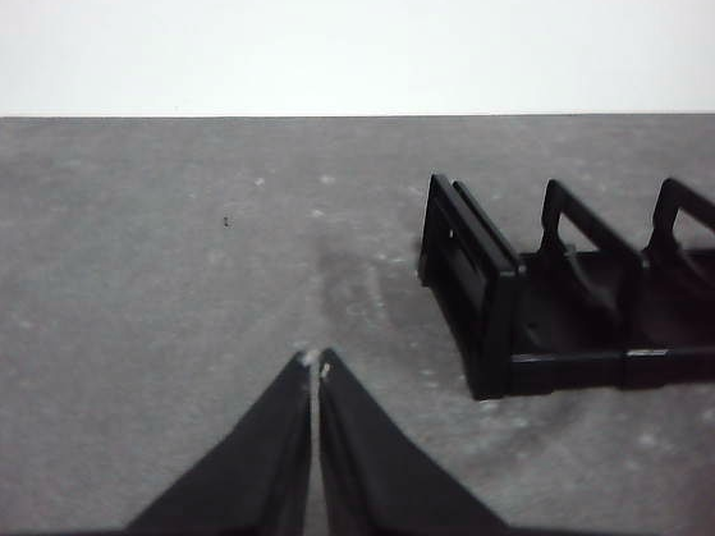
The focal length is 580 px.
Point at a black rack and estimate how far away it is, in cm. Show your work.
Location: (554, 317)
Endpoints: (567, 189), (567, 386)
Span in the image = 386 - 189 = 197 px
True span ≈ 11.7 cm
Distance from the camera = focal length · true span / span in the image = 580 · 11.7 / 197 = 34.4 cm
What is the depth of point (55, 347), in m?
0.335
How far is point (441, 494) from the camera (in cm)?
7.3
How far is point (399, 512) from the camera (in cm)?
6.9
